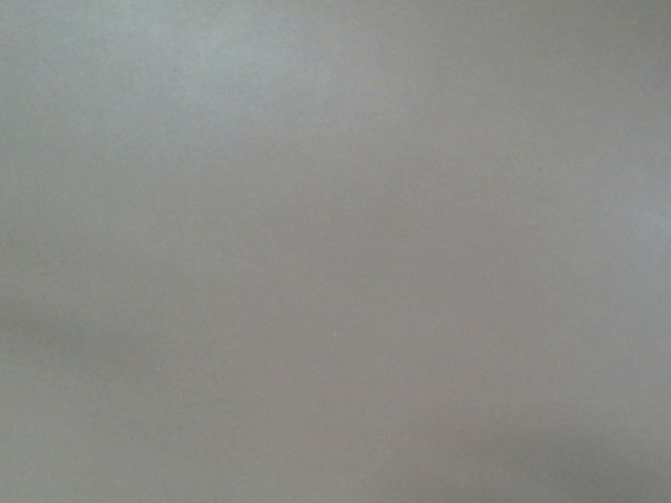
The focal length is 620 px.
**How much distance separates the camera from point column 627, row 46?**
0.523 m

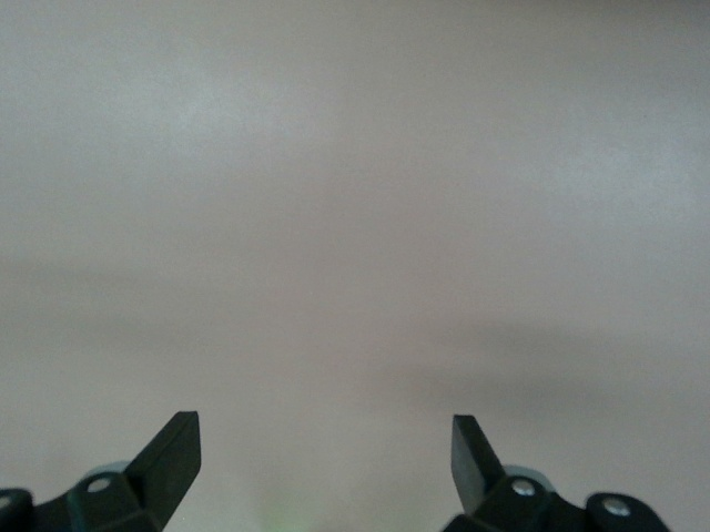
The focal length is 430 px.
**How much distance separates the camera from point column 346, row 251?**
0.570 m

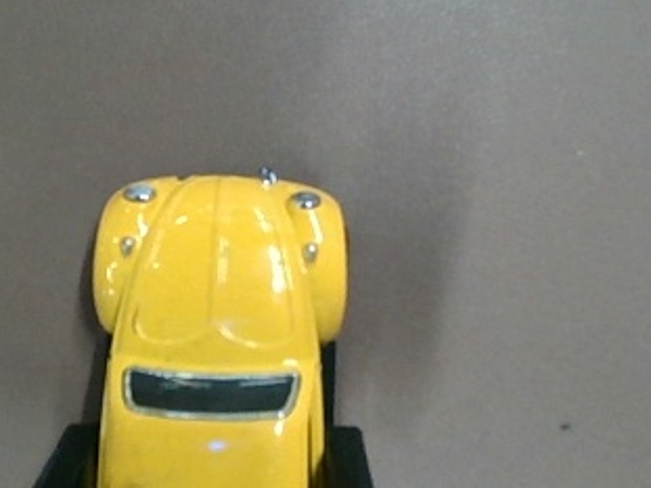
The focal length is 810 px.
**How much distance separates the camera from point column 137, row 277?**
0.139 m

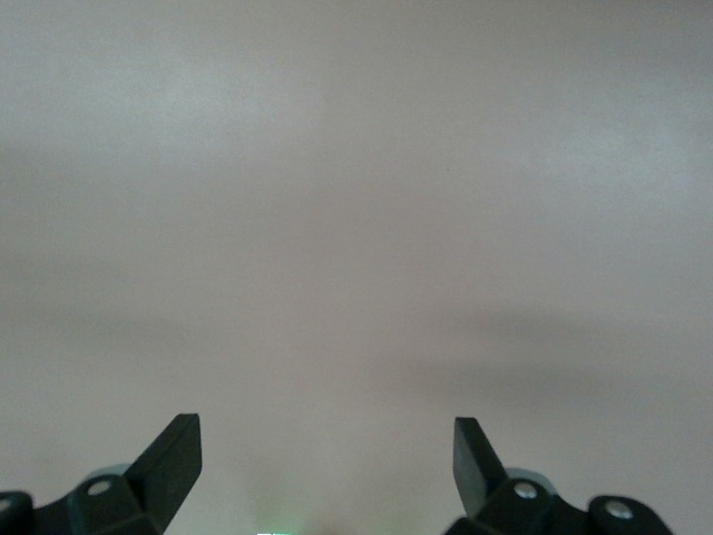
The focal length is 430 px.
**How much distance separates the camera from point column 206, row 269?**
0.567 m

